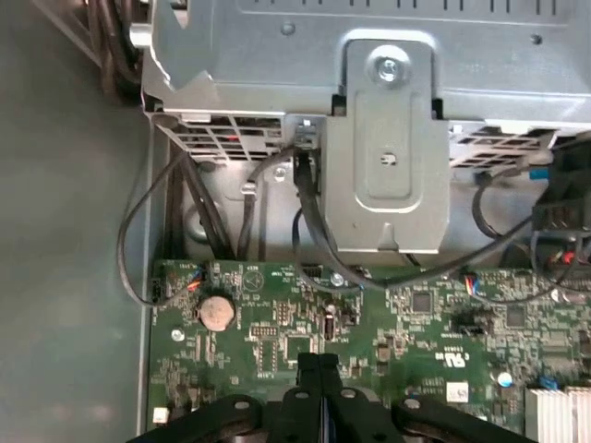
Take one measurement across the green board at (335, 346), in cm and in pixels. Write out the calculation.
Actual size ≈ 25.9 cm
Endpoints: (149, 344), (577, 349)
Apparent size = √((577 − 149)² + (349 − 344)²) = 428 px
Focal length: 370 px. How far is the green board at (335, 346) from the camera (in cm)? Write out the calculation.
Distance from the camera = focal length × actual size ÷ apparent size = 370 × 25.9 ÷ 428 = 22.4 cm
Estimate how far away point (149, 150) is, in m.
0.213
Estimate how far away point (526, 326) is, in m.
0.221
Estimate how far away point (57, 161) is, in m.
0.131
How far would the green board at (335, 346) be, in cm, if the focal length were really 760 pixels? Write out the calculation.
Distance from the camera = focal length × actual size ÷ apparent size = 760 × 25.9 ÷ 428 = 46.0 cm
